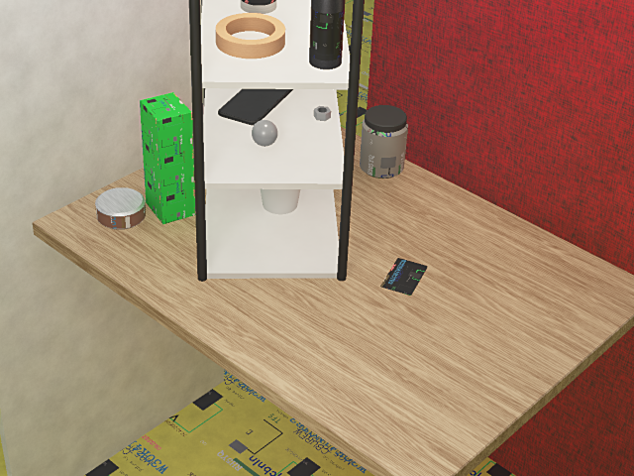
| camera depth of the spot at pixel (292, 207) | 2.04 metres |
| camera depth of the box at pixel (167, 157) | 1.95 metres |
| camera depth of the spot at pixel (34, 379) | 2.51 metres |
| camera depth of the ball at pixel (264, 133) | 1.86 metres |
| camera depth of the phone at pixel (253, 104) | 1.98 metres |
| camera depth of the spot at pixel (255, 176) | 1.82 metres |
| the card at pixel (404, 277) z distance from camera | 1.93 metres |
